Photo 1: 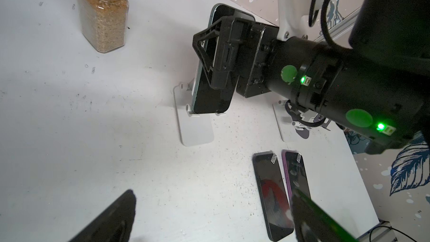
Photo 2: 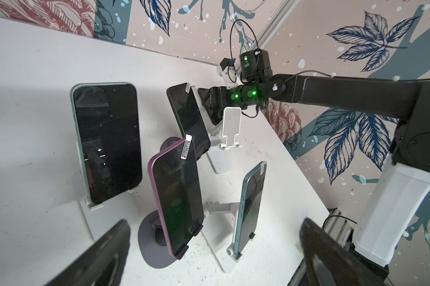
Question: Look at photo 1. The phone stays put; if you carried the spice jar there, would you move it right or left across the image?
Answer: Right.

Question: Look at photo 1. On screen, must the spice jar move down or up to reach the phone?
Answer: Down.

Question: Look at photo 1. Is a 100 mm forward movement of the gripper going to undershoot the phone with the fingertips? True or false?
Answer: True.

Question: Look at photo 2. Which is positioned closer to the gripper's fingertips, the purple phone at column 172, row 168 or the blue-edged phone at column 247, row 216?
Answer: The purple phone.

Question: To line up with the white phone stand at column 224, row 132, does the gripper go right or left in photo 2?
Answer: Right.

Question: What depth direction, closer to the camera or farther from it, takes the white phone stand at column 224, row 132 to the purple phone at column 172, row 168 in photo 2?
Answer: Closer.

